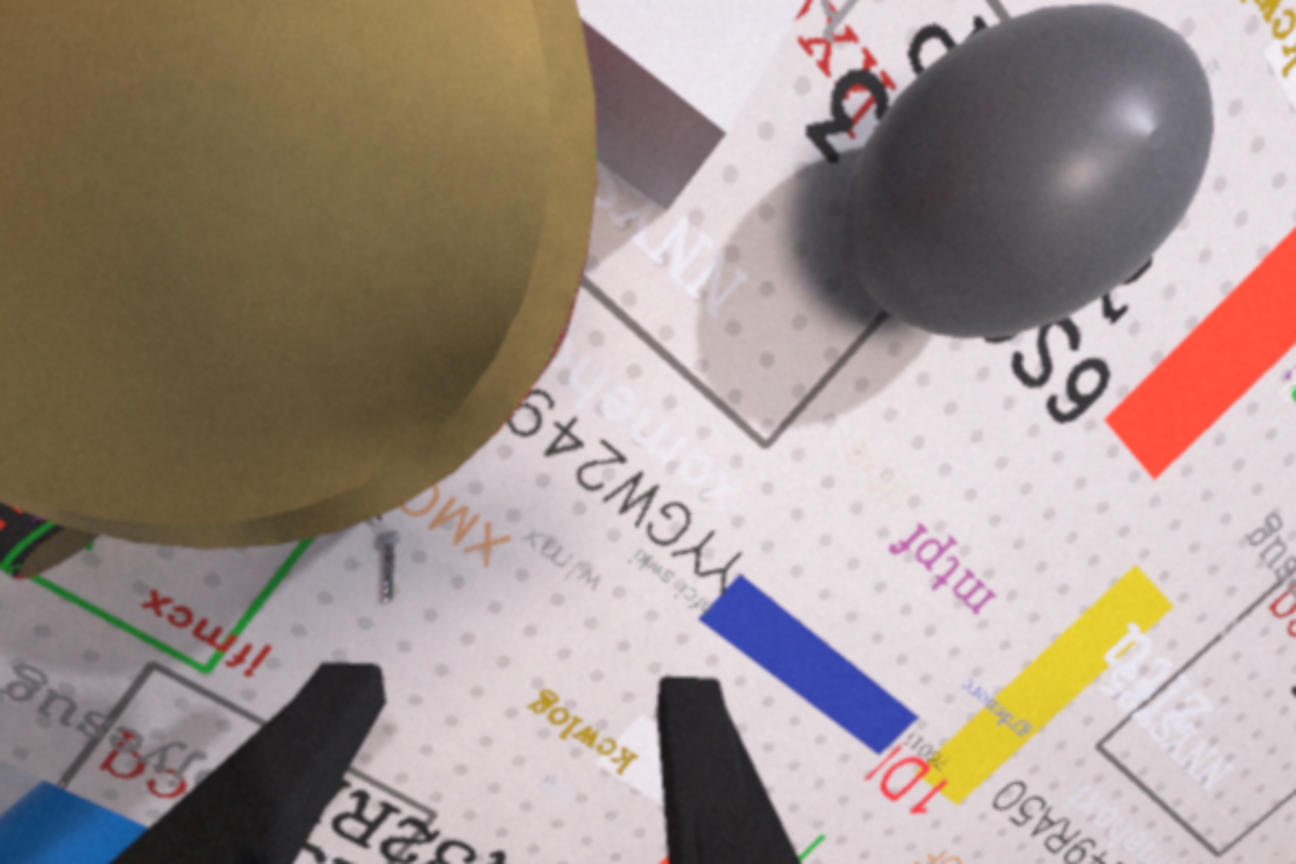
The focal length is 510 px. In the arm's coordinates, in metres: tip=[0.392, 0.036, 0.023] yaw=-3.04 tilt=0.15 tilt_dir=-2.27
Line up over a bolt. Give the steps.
Bolt: at (390, 546)
Where the gripper would land: (545, 502)
Gap right in the image: about -0.047 m
Gap up in the image: about -0.013 m
Image right, in the arm's axes = (cos(yaw), sin(yaw)) = (cos(-3.04), sin(-3.04)) = (-0.995, -0.101)
Image up, in the arm's axes = (-sin(yaw), cos(yaw)) = (0.101, -0.995)
Move = gap right * image right + gap up * image up = -0.047 * (-0.995, -0.101) + (-0.013) * (0.101, -0.995) = (0.045, 0.018) m
New position = tip + move = (0.392, 0.036) + (0.045, 0.018) = (0.437, 0.054) m
Distance to move = sqrt(0.045^2 + 0.018^2) = 0.048 m
Already lined up (within 0.02 m)? 0.048 >= 0.02, so no
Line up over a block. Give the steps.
Block: at (682, 45)
Where the gripper would land: (545, 502)
Gap right in the image: about 0.024 m
Gap up in the image: about 0.100 m
Image right, in the arm's axes = (cos(yaw), sin(yaw)) = (cos(-3.04), sin(-3.04)) = (-0.995, -0.101)
Image up, in the arm's axes = (-sin(yaw), cos(yaw)) = (0.101, -0.995)
Move = gap right * image right + gap up * image up = 0.024 * (-0.995, -0.101) + 0.100 * (0.101, -0.995) = (-0.014, -0.102) m
New position = tip + move = (0.392, 0.036) + (-0.014, -0.102) = (0.378, -0.066) m
Distance to move = sqrt((-0.014)^2 + (-0.102)^2) = 0.103 m
Already lined up (within 0.02 m)? 0.103 >= 0.02, so no
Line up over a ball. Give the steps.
Ball: at (1029, 171)
Where the gripper would land: (545, 502)
Gap right in the image: about 0.090 m
Gap up in the image: about 0.084 m
Image right, in the arm's axes = (cos(yaw), sin(yaw)) = (cos(-3.04), sin(-3.04)) = (-0.995, -0.101)
Image up, in the arm's axes = (-sin(yaw), cos(yaw)) = (0.101, -0.995)
Move = gap right * image right + gap up * image up = 0.090 * (-0.995, -0.101) + 0.084 * (0.101, -0.995) = (-0.081, -0.093) m
New position = tip + move = (0.392, 0.036) + (-0.081, -0.093) = (0.311, -0.057) m
Distance to move = sqrt((-0.081)^2 + (-0.093)^2) = 0.123 m
Already lined up (within 0.02 m)? 0.123 >= 0.02, so no
